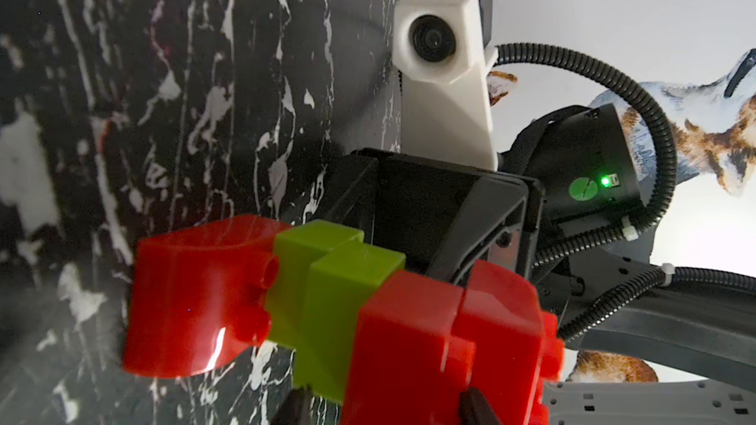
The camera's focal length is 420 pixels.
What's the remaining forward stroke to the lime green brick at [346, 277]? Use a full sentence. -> The remaining forward travel before the fingers are even with the lime green brick at [346, 277] is 18 millimetres.
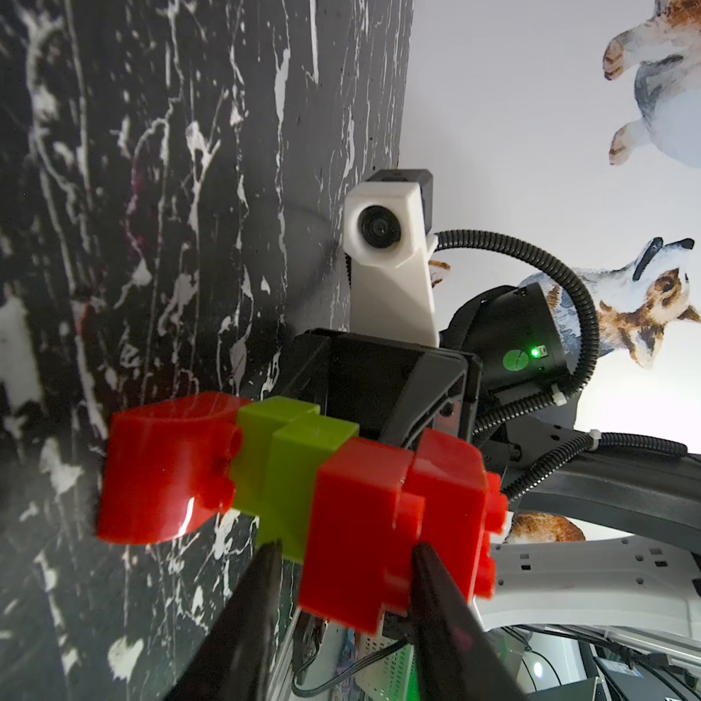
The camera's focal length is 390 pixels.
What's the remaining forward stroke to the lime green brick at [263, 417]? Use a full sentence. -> The remaining forward travel before the fingers are even with the lime green brick at [263, 417] is 33 millimetres.
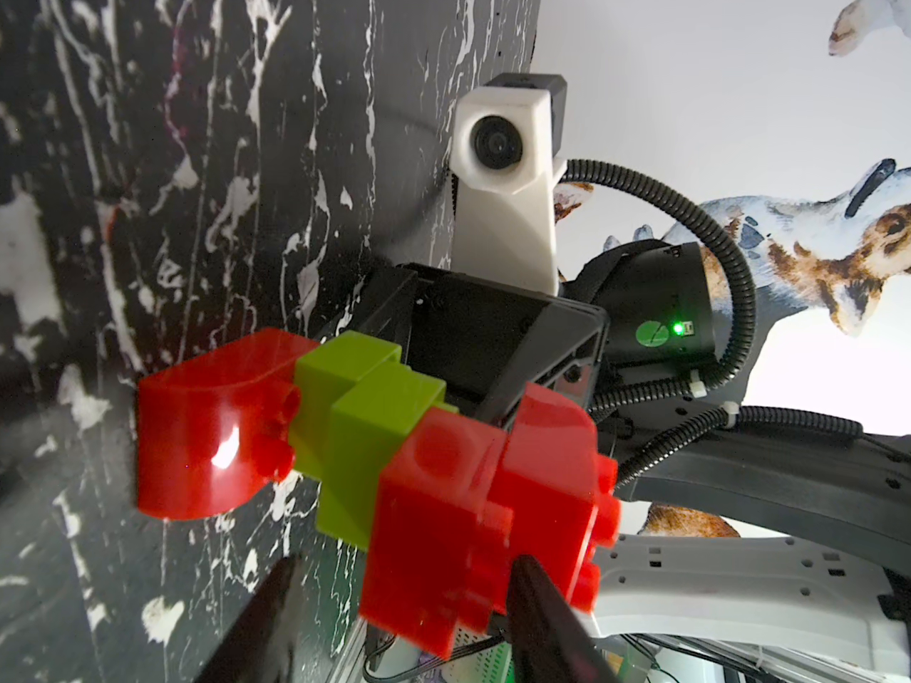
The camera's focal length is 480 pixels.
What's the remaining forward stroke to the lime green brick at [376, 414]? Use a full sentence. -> The remaining forward travel before the fingers are even with the lime green brick at [376, 414] is 24 millimetres.
